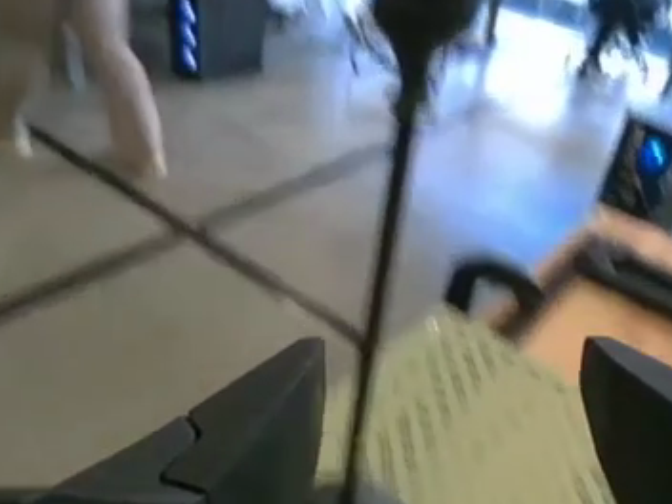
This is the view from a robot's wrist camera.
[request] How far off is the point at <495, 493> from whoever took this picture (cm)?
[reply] 27.9 centimetres
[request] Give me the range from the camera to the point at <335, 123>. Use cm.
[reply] 309.7 centimetres
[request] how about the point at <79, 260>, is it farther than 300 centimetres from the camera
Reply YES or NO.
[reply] NO
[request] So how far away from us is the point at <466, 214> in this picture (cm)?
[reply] 242.3 centimetres
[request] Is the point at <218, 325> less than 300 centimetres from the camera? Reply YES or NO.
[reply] YES
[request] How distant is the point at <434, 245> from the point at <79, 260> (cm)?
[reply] 116.2 centimetres
